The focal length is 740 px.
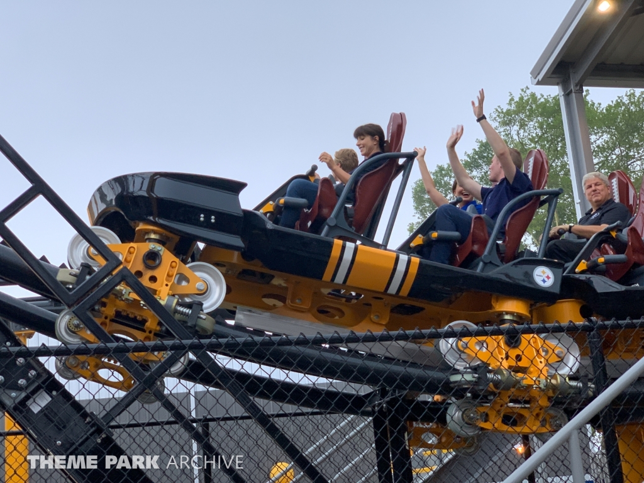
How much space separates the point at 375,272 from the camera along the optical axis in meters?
3.87

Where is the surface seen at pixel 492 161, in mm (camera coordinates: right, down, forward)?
(1169, -545, 5074)

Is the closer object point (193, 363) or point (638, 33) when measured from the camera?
point (193, 363)

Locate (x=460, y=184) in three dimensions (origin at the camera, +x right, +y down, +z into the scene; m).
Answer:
(1.01, -0.42, 5.44)

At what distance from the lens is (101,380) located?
12.6 ft

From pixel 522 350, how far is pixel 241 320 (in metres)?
1.52

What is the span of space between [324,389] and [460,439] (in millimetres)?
912

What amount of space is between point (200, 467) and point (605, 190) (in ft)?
10.9

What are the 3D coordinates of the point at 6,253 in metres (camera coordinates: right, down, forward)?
(-1.44, 0.05, 3.37)

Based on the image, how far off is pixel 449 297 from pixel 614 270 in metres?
1.08

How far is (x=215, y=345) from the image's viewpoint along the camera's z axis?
2.61m

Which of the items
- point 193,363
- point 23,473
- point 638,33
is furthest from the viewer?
point 638,33

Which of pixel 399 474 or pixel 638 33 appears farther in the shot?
pixel 638 33

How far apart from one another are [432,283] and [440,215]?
55cm

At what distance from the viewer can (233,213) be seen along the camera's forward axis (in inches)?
141

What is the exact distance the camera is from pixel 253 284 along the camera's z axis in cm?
414

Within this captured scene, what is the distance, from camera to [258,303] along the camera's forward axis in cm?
420

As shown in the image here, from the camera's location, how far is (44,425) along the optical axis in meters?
3.13

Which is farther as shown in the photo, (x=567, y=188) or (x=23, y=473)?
(x=567, y=188)

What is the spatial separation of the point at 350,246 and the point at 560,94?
6.19 meters

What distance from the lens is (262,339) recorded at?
268cm

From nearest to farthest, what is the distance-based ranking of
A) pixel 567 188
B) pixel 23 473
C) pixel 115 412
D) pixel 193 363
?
pixel 115 412, pixel 193 363, pixel 23 473, pixel 567 188

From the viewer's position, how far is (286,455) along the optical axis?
3.58 metres
